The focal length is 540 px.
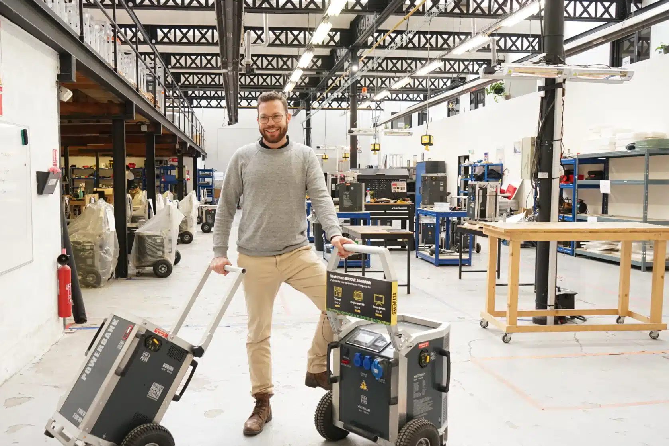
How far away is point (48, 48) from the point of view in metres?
4.35

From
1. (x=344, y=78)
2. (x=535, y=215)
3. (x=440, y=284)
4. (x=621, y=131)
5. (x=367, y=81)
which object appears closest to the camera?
(x=535, y=215)

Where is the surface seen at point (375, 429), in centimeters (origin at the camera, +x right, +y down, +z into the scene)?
(18, 94, 244)

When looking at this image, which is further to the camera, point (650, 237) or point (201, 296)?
point (201, 296)

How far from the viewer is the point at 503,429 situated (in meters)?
2.91

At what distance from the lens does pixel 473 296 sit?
6.46m

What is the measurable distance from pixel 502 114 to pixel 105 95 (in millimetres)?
11296

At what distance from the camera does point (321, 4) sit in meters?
11.8

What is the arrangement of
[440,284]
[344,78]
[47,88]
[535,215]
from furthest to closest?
[344,78], [440,284], [535,215], [47,88]

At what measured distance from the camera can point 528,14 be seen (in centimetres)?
902

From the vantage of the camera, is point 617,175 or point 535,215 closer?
point 535,215

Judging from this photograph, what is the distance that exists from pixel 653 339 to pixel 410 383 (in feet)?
11.1

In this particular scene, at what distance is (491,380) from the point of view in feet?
12.0

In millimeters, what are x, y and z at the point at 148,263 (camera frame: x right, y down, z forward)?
(-2635, 571, 7445)

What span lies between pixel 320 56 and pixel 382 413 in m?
17.3

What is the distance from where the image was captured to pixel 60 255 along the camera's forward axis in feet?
14.8

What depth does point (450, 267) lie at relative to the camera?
28.4ft

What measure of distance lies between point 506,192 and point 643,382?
9037 mm

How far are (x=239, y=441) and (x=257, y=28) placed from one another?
14.2 meters

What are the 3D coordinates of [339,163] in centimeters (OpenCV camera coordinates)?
(13, -156, 1404)

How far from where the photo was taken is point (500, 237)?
14.8 ft

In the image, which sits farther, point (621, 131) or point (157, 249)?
point (621, 131)

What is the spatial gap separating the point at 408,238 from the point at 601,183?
4674 mm
